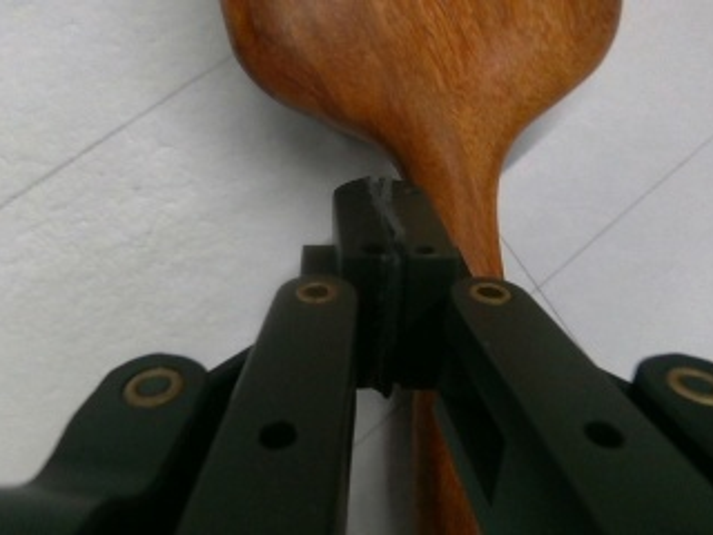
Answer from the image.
Query: i need the depth for the hairbrush at (428, 67)
Answer in cm.
Result: About 8.9 centimeters.
Query: Find the difference in distance from the camera, the spot at pixel (143, 315) versus the spot at pixel (464, 25). Answer in cm.
Result: About 2.1 centimeters.
Query: how far is the spot at pixel (67, 166) from the spot at pixel (143, 315) in real life
Answer in cm.
Result: About 3.8 centimeters.
Query: What's farther from the viewpoint: the spot at pixel (377, 96) or the spot at pixel (653, 63)?
Result: The spot at pixel (653, 63).
Query: In terms of distance from the camera, does the spot at pixel (199, 217) exceed the spot at pixel (624, 190)?
Result: Nope.
Query: Depth of the spot at pixel (67, 166) from the viewer (cm)?
Result: About 10.8 centimeters.
